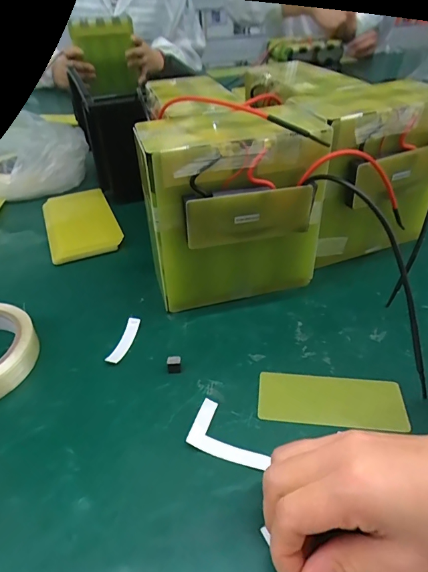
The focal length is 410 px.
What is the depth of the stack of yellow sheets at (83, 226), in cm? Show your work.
Edge pixels: (48, 244), (120, 226)
True size ≈ 8.7 cm
Size in the image = sqrt((120 - 48)^2 + (244 - 226)^2) = 74 px
Depth = focal length * true size / size in the image = 410 * 8.7 / 74 = 48.2 cm
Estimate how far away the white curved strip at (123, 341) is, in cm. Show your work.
Edge pixels: (138, 318), (111, 364)
True size ≈ 4.3 cm
Size in the image = sqrt((138 - 111)^2 + (364 - 318)^2) = 53 px
Depth = focal length * true size / size in the image = 410 * 4.3 / 53 = 33.3 cm
